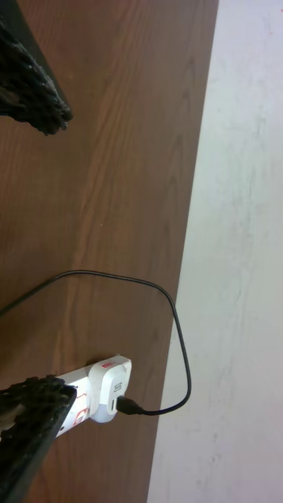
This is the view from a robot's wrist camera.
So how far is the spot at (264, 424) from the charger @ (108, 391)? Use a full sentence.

The charger @ (108, 391) lies at a distance from the spot at (264, 424) of about 0.359 meters.

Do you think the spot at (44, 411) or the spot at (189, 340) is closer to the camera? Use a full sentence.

From the camera's viewpoint, the closer of the spot at (44, 411) and the spot at (189, 340) is the spot at (44, 411).

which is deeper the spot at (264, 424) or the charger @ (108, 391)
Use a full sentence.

Seen from the camera, of the spot at (264, 424) and the charger @ (108, 391) the further one is the spot at (264, 424).

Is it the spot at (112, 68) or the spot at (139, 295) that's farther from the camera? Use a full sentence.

Given the spot at (112, 68) and the spot at (139, 295), the farther one from the lens is the spot at (139, 295).

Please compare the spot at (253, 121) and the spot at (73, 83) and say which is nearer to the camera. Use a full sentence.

From the camera's viewpoint, the closer of the spot at (253, 121) and the spot at (73, 83) is the spot at (73, 83).

